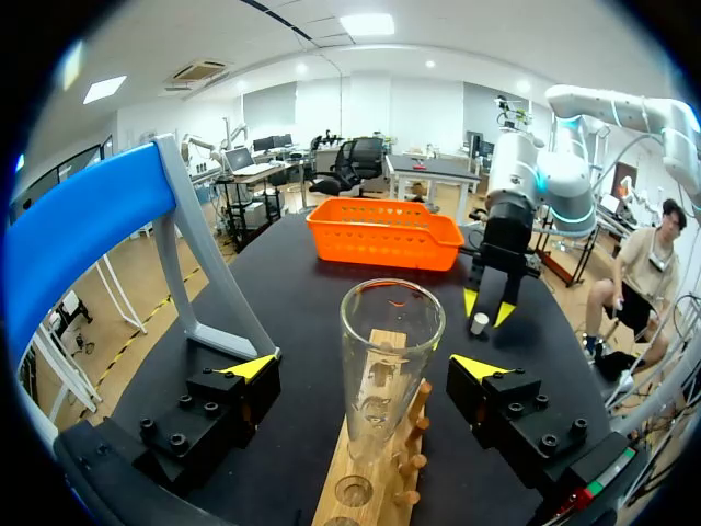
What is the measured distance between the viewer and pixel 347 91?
13.038 ft

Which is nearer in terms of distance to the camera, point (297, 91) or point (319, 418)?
point (319, 418)

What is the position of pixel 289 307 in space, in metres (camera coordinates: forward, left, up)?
(0.344, 0.111, -0.052)

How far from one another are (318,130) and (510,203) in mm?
5501

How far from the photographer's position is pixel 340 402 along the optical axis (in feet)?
0.724

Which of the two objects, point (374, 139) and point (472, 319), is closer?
point (472, 319)

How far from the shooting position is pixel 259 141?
465.3cm

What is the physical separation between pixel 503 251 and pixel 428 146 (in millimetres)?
3640

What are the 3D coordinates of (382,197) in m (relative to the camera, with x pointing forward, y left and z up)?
(3.412, -0.324, 1.161)

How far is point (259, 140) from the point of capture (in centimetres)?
463.7

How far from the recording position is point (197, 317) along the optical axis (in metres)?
0.312

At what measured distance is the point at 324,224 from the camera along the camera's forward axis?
0.401m

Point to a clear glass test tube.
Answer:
[390,362]

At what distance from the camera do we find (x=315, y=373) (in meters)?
0.252

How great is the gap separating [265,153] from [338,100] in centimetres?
208.1

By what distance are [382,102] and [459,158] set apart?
79.70 inches

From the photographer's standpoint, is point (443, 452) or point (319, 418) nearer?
point (443, 452)

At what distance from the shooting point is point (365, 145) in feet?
9.517
